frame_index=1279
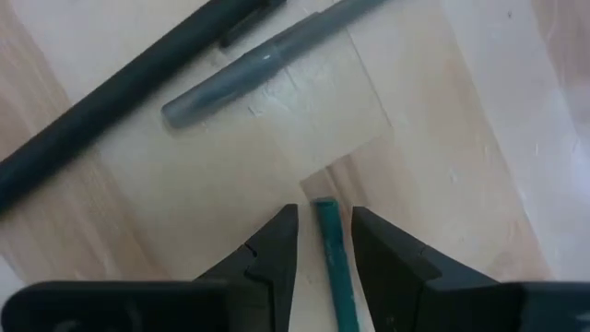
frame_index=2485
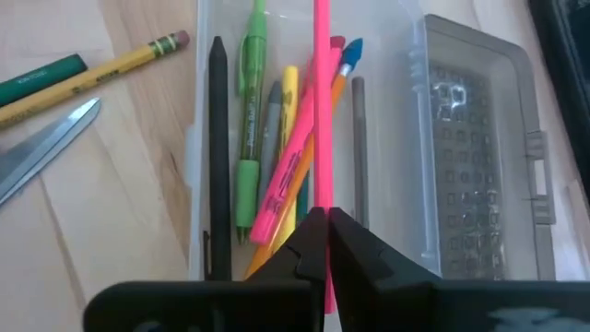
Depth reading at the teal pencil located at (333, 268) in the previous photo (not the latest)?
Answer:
About 4.0 in
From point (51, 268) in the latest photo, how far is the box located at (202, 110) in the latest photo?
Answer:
About 3.8 in
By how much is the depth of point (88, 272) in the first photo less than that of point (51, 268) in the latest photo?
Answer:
1.7 in
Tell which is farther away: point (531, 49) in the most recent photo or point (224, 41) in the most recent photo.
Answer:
Point (531, 49) in the most recent photo
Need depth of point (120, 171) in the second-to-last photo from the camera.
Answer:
About 3.3 in
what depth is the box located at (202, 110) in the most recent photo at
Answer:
About 6.2 in
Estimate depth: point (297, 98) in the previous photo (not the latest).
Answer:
About 3.8 in
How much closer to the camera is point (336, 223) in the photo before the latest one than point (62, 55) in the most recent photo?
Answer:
1.4 in
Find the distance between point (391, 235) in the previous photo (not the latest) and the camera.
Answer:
About 3.2 in
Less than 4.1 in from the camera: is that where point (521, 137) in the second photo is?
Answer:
Nope
